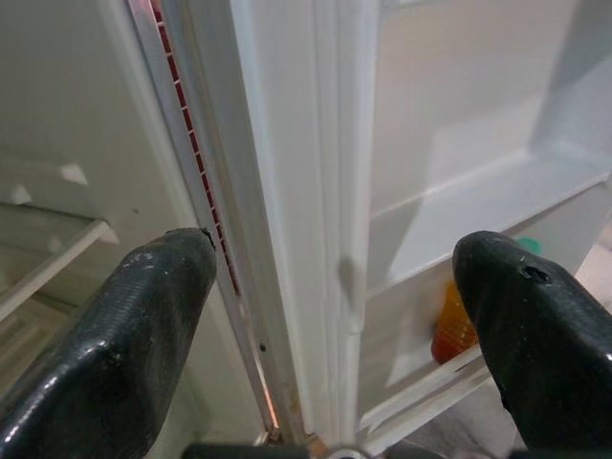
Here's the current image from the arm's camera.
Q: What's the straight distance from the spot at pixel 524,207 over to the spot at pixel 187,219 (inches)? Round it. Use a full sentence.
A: As the crow flies, the spot at pixel 524,207 to the spot at pixel 187,219 is 12 inches.
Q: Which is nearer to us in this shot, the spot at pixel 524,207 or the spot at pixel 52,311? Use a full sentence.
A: Of the spot at pixel 524,207 and the spot at pixel 52,311, the shallower in depth is the spot at pixel 524,207.
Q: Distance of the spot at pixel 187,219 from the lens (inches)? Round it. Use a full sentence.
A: The camera is separated from the spot at pixel 187,219 by 11 inches.
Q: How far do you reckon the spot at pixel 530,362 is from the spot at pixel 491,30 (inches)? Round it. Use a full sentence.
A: From the spot at pixel 530,362 to the spot at pixel 491,30 it is 11 inches.
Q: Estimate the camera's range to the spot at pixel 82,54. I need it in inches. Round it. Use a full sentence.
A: The distance from the camera to the spot at pixel 82,54 is 8 inches.
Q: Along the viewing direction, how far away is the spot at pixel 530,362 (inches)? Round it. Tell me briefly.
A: The spot at pixel 530,362 sits 3 inches from the camera.
